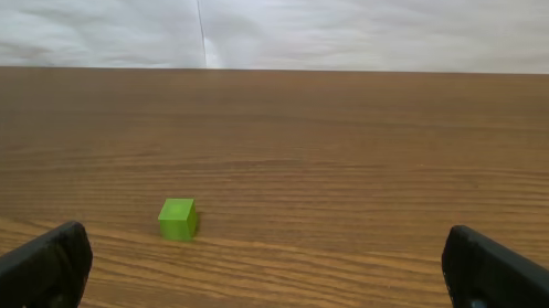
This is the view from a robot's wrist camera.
The width of the green cube is 3 centimeters.
Relative to the camera, the green cube sits at a depth of 32 centimeters.
